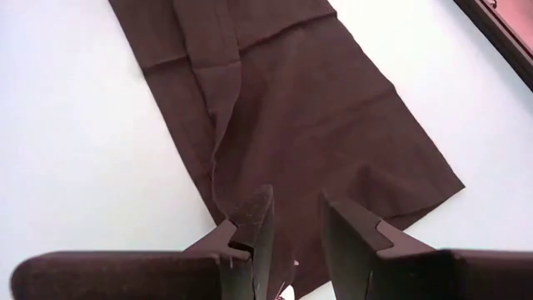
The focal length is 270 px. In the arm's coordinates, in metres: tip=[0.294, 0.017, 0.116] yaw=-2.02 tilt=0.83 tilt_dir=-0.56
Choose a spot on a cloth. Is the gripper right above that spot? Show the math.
Cloth: pixel (287, 116)
Where the gripper would land: (265, 239)
Error right in the picture ≈ 0.019 m
Error up in the picture ≈ 0.113 m
Picture right, in the arm's axes = (cos(yaw), sin(yaw)) = (cos(-2.02), sin(-2.02)) = (-0.434, -0.901)
Picture up, in the arm's axes = (-sin(yaw), cos(yaw)) = (0.901, -0.434)
Move = error right * picture right + error up * picture up = 0.019 * (-0.434, -0.901) + 0.113 * (0.901, -0.434) = (0.094, -0.066) m
New position = tip + move = (0.294, 0.017) + (0.094, -0.066) = (0.388, -0.049) m
Distance to move = sqrt(0.094^2 + (-0.066)^2) = 0.115 m
Lined up (within 0.02 m)? 0.115 >= 0.02, so no
